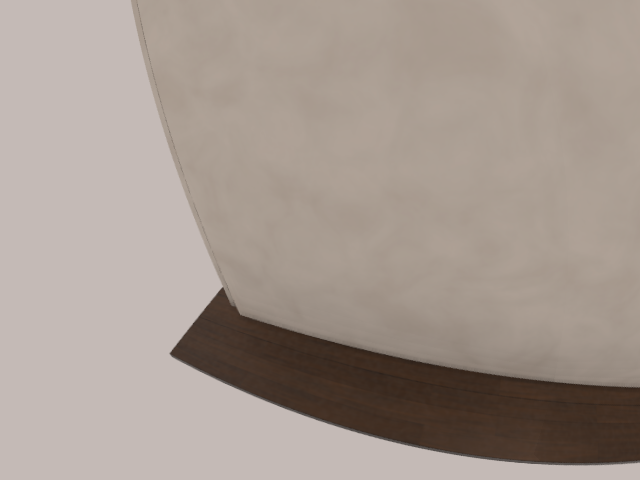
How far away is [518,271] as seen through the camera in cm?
123.4

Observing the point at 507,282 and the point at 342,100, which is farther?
the point at 507,282

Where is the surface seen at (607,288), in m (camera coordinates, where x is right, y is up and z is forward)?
(1.369, -0.231, 1.054)

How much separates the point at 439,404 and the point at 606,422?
4.001 feet

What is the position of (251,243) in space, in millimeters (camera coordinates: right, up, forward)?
(-404, -21, 1836)

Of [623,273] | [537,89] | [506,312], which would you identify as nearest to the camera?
[537,89]

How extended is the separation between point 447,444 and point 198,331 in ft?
6.48

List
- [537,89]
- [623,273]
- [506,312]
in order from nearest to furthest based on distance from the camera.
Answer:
[537,89] < [623,273] < [506,312]

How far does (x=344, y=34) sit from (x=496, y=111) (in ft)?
1.94

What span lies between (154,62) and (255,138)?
0.72 m

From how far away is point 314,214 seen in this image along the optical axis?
1513 millimetres

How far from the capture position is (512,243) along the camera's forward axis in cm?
117.2

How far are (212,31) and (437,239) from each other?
1.34 metres

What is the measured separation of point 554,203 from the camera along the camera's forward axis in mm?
990

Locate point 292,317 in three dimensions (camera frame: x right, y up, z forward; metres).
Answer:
(-0.192, -0.540, 2.156)

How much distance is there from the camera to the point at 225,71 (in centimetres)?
120.8

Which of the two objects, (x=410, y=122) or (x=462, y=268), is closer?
(x=410, y=122)

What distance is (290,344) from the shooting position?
7.131ft

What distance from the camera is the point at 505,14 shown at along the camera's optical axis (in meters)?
0.69

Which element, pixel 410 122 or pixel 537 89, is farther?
pixel 410 122

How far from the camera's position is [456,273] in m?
1.39

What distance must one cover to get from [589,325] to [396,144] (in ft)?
4.61

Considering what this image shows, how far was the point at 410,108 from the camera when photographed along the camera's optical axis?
1.03m
